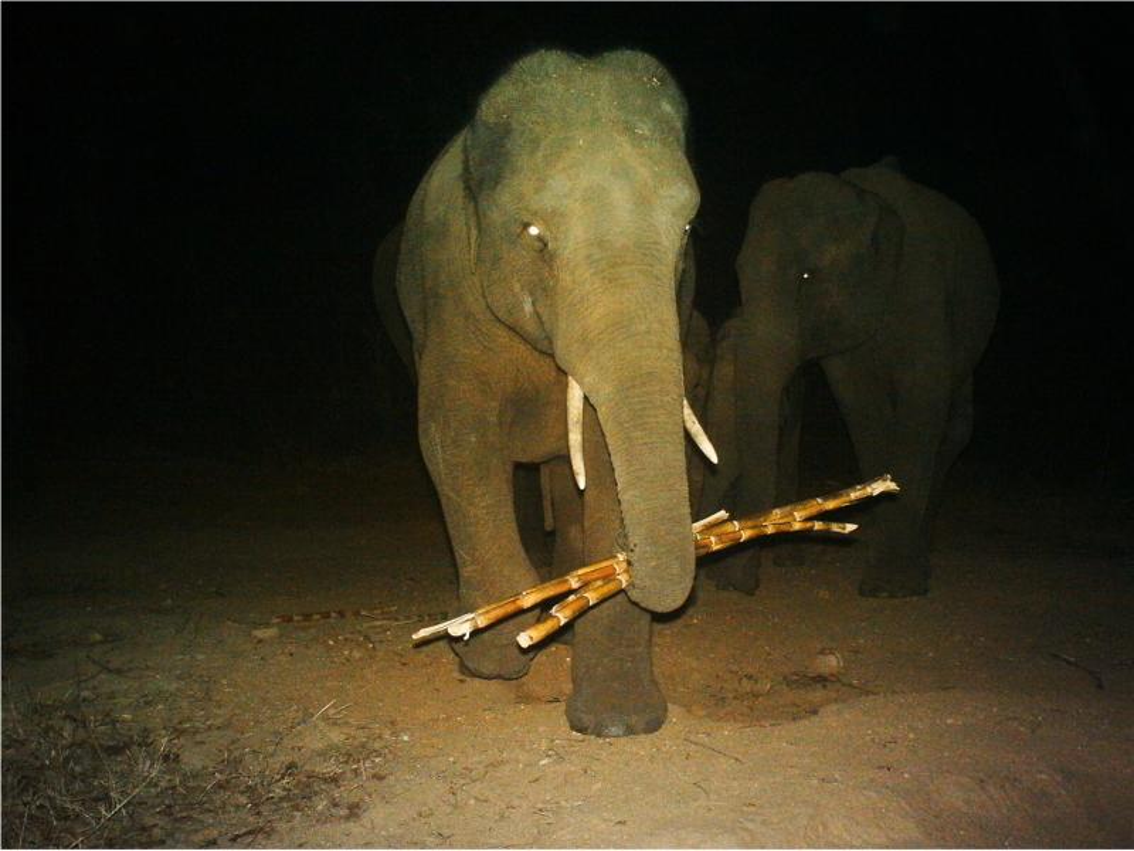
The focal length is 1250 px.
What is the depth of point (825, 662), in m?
5.848
